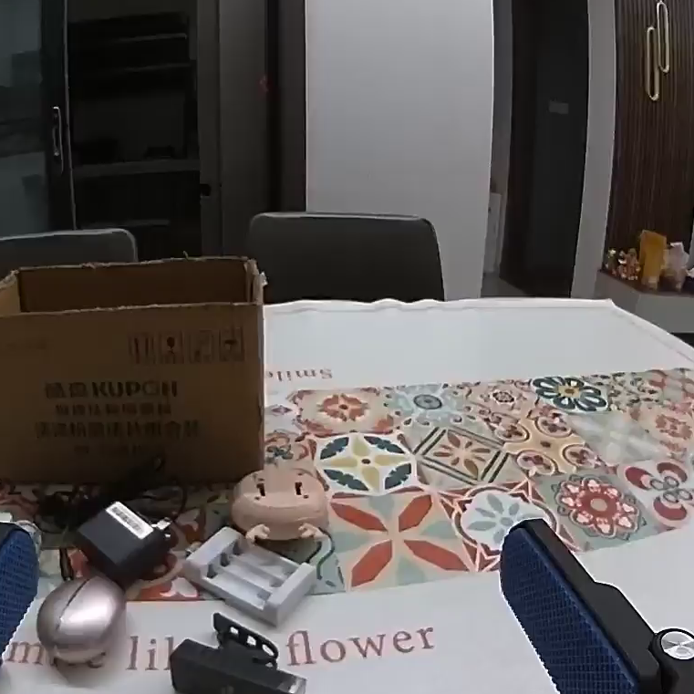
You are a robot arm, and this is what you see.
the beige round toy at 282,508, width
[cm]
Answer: 6.6 cm.
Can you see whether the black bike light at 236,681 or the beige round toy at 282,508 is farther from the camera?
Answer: The beige round toy.
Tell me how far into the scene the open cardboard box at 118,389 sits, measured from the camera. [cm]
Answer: 39.9 cm.
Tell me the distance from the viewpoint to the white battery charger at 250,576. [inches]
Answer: 13.5 in.
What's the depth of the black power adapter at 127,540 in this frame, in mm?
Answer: 342 mm.
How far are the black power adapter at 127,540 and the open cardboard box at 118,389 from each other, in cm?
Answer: 11.2 cm.
